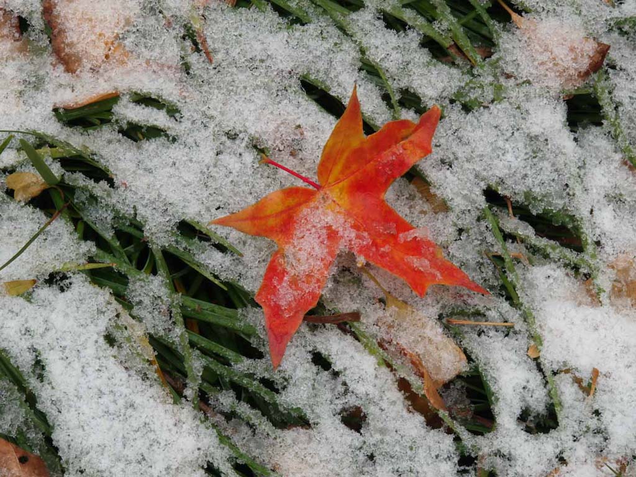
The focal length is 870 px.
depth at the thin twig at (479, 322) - 27.7 cm
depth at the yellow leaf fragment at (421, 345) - 27.4 cm
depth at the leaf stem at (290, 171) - 26.1 cm
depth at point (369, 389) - 27.2 cm
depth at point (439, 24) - 28.4 cm
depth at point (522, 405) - 27.4 cm
